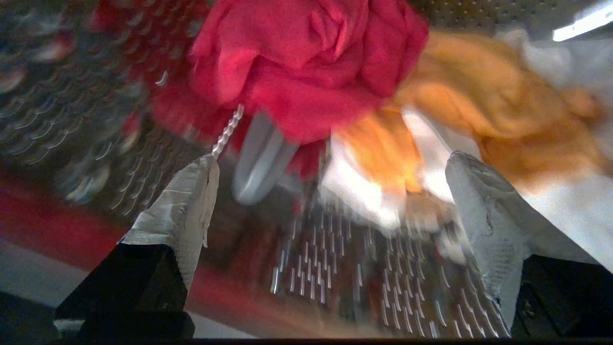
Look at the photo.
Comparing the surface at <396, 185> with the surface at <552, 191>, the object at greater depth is the surface at <396, 185>.
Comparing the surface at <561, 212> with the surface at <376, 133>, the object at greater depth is the surface at <376, 133>.
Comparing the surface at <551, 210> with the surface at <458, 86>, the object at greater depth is the surface at <458, 86>.
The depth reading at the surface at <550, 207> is 239 mm.
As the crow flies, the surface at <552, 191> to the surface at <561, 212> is 17 mm.
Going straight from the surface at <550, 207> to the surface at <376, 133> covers 161 mm.
